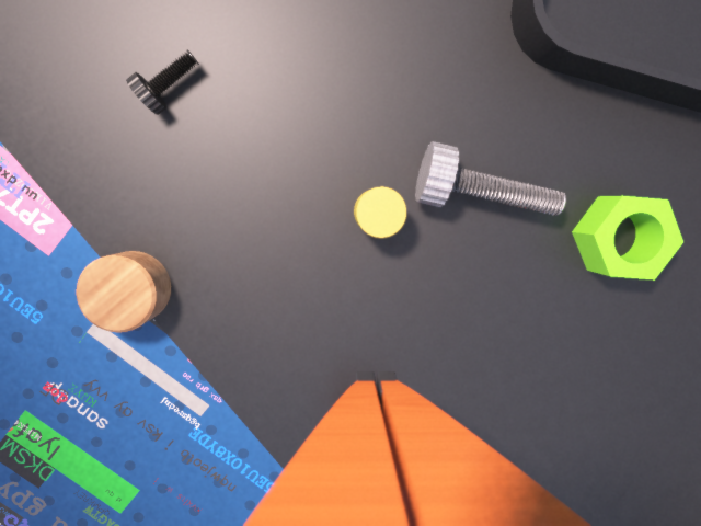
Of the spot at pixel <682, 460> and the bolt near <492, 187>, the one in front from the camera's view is the bolt near <492, 187>.
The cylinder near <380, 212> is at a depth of 207 mm.
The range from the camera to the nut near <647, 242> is 229 mm.
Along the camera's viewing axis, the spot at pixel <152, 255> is 231 mm out.
